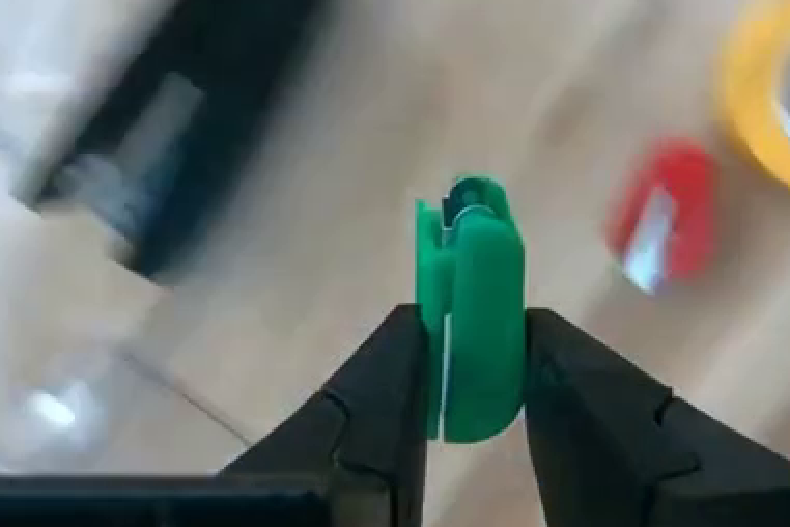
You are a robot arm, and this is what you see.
If a point cloud filter discards everything beyond a cutoff distance, which of the black stapler or the green staple remover could survive while the other is cut?
The green staple remover
Is the green staple remover the wrong answer to 'which is more to the left in this image, the green staple remover or the black stapler?'
Yes
With y growing downward, would a filter keeping objects whose y is greater than the y of the green staple remover keep the black stapler?
No
If a second camera were placed far out along the first camera's view direction, facing back at it, which object would it see as closer, the green staple remover or the black stapler?
The black stapler
If each had a box made to fit it snugly and you swapped their boxes, which would rattle around loosely, the green staple remover or the black stapler?
The green staple remover
If each were laid down on its own shelf, which would need the shorter shelf, the green staple remover or the black stapler?
The green staple remover
